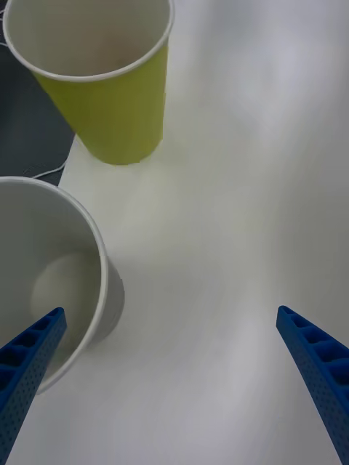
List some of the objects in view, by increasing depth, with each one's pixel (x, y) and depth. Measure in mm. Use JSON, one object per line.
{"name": "white paper cup", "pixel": [53, 253], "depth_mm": 465}
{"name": "yellow-green paper cup", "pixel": [102, 63], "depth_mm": 499}

